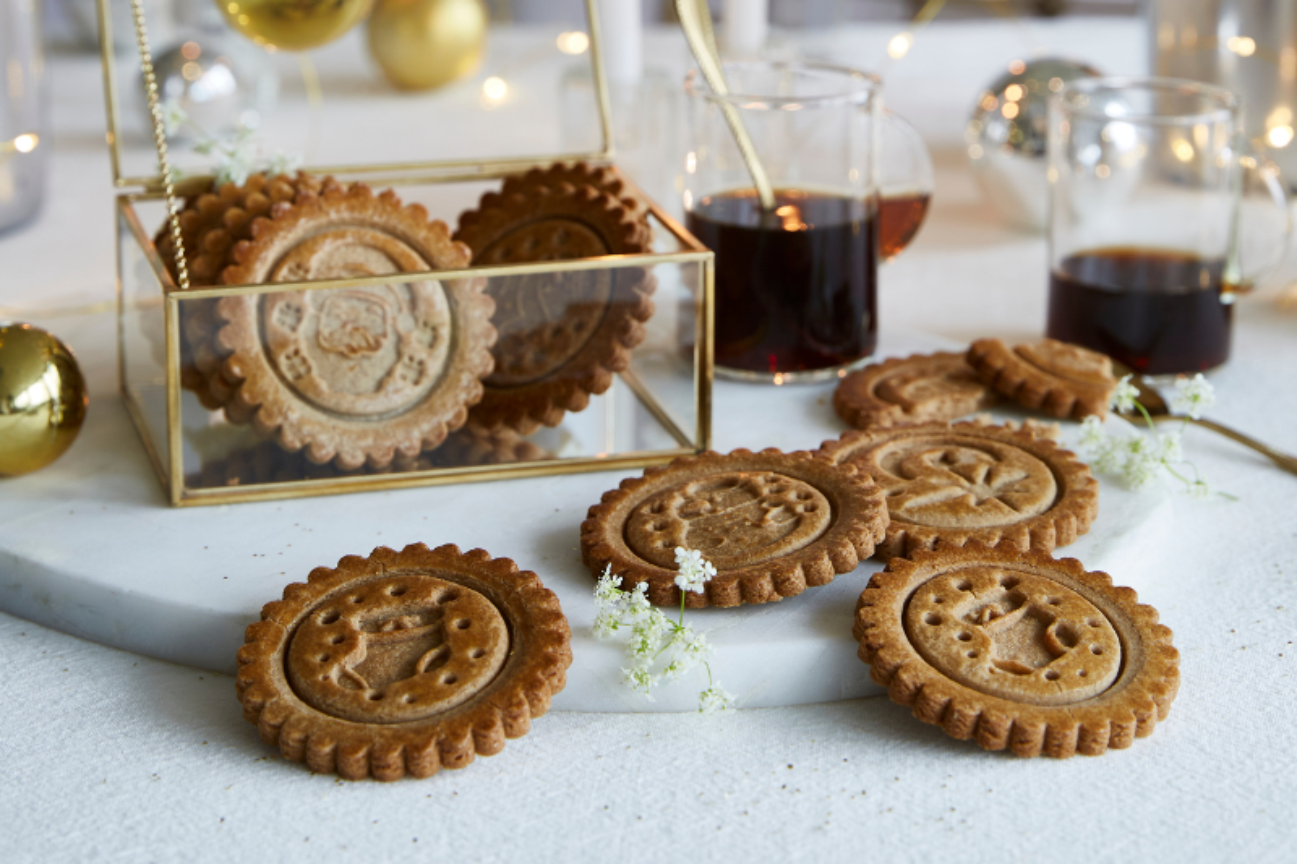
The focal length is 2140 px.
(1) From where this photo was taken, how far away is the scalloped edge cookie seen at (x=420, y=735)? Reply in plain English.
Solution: In this image, the depth of the scalloped edge cookie seen at (x=420, y=735) is roughly 46.1 cm.
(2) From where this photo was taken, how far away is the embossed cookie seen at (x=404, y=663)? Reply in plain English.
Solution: In this image, the depth of the embossed cookie seen at (x=404, y=663) is roughly 47.6 cm.
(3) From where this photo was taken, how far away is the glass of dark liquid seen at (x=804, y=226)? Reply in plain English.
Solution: In this image, the depth of the glass of dark liquid seen at (x=804, y=226) is roughly 62.6 cm.
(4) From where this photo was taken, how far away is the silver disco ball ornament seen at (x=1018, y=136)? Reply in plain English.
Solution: In this image, the depth of the silver disco ball ornament seen at (x=1018, y=136) is roughly 79.7 cm.
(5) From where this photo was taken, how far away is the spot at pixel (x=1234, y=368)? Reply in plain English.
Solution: In this image, the depth of the spot at pixel (x=1234, y=368) is roughly 68.1 cm.
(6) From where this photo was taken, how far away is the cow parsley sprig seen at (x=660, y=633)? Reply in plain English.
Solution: In this image, the depth of the cow parsley sprig seen at (x=660, y=633) is roughly 48.8 cm.
